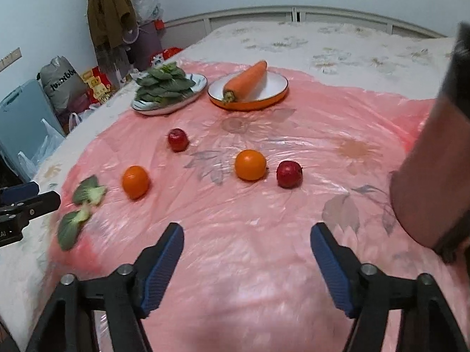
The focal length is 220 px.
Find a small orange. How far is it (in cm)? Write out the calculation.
Location: (250, 165)
Endpoints: (234, 165), (266, 165)
Apparent size = 266 - 234 = 32 px
True size ≈ 3.9 cm
Depth = focal length * true size / apparent size = 220 * 3.9 / 32 = 26.8 cm
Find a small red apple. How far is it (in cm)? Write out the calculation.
Location: (289, 172)
Endpoints: (289, 160), (289, 188)
Apparent size = 188 - 160 = 28 px
True size ≈ 3.3 cm
Depth = focal length * true size / apparent size = 220 * 3.3 / 28 = 25.9 cm
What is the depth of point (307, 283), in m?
0.173
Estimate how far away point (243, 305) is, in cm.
16.3
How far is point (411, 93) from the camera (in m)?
0.409
